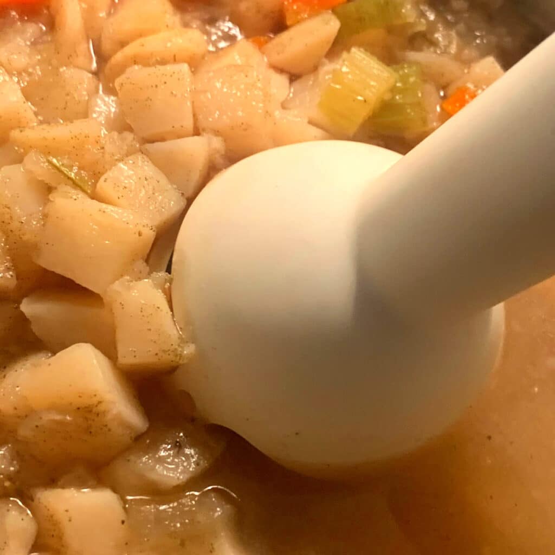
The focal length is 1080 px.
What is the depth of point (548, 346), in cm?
23.5
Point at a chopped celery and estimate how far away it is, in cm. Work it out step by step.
Pixel: (354, 91)
Endpoints: (333, 129), (374, 58)
Size in the image = sqrt((374 - 333)^2 + (129 - 58)^2) = 82 px
Actual size ≈ 1.8 cm
Distance = focal length * actual size / size in the image = 1080 * 1.8 / 82 = 23.7 cm
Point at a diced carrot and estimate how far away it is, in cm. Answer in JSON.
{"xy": [459, 99], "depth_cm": 25.1}
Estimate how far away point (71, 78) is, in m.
0.234
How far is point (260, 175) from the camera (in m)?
0.197
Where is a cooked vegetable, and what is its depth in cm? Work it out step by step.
Pixel: (74, 407)
Endpoints: (0, 386), (146, 427)
Size in the image = sqrt((146 - 0)^2 + (427 - 386)^2) = 152 px
Actual size ≈ 2.8 cm
Distance = focal length * actual size / size in the image = 1080 * 2.8 / 152 = 19.9 cm
